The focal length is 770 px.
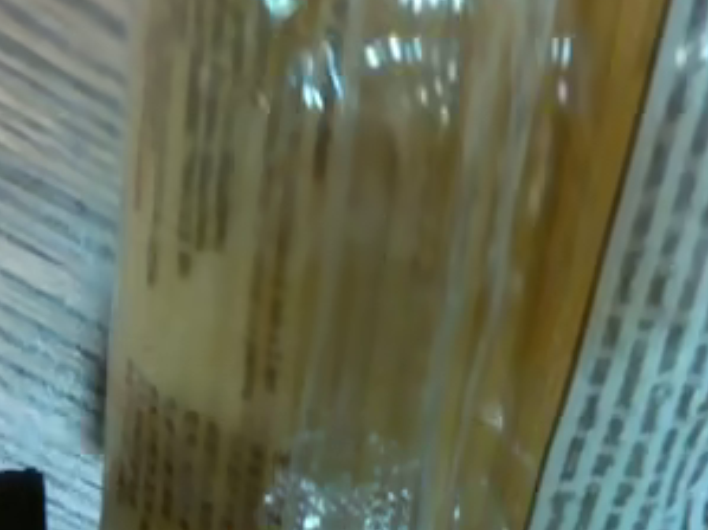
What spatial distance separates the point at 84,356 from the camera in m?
0.105

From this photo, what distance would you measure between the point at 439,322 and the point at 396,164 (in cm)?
1.3

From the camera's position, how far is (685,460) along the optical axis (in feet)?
0.218

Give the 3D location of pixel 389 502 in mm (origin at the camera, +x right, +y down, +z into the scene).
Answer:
(3, 21, 69)

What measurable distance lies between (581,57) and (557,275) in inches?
0.66

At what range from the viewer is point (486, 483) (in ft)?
0.218

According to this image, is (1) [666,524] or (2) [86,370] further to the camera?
(2) [86,370]

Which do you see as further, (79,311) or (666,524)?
(79,311)

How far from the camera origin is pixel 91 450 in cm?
11.0

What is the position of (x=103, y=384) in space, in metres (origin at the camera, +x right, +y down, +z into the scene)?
(-0.034, 0.016, 0.107)

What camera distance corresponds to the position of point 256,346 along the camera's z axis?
0.067 metres

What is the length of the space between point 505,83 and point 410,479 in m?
0.034

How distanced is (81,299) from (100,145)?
0.021m

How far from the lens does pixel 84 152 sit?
3.77 inches

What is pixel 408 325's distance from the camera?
0.064 meters

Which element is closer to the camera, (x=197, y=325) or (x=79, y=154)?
(x=197, y=325)

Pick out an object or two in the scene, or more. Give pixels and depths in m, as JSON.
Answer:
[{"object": "packet", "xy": [503, 237], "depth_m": 0.061}]

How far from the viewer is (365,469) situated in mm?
68
